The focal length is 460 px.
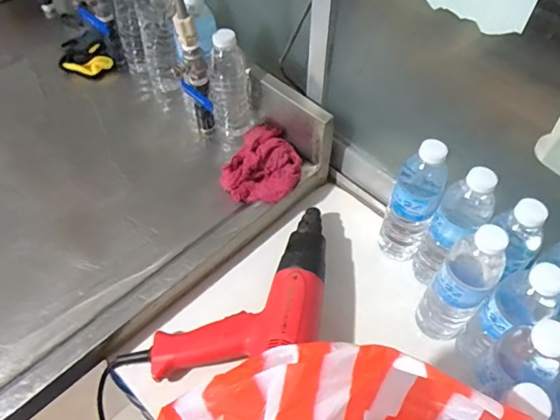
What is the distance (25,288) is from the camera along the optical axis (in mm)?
600

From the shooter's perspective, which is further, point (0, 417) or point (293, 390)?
point (0, 417)

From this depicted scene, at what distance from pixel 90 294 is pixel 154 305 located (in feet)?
0.259

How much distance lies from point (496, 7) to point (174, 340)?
50.2cm

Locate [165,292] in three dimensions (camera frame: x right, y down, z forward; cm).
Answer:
(-14.3, 10.4, 59.2)

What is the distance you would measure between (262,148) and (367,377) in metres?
0.426

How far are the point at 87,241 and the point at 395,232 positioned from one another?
0.418m

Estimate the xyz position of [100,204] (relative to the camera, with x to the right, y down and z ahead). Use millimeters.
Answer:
(-250, -8, 662)

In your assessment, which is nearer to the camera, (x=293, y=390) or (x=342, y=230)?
(x=293, y=390)

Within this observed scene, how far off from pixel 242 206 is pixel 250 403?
0.379 m

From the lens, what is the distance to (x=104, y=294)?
58.9cm

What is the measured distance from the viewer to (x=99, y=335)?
0.548 m

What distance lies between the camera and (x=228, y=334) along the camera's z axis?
0.551 m

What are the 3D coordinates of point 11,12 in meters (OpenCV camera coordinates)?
(-0.558, -0.412, 0.998)

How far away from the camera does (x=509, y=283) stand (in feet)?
1.531

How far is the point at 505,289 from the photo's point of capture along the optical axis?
18.44 inches

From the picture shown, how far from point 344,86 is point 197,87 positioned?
8.48 inches

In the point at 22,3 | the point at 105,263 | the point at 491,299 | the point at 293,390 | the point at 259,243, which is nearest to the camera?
the point at 293,390

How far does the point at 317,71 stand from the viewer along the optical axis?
2.114 ft

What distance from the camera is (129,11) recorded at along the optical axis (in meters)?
0.745

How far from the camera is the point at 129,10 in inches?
29.31

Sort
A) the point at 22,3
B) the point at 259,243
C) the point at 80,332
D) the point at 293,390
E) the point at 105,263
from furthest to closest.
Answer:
the point at 22,3 > the point at 259,243 > the point at 105,263 > the point at 80,332 > the point at 293,390

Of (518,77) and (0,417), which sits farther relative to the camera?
(518,77)
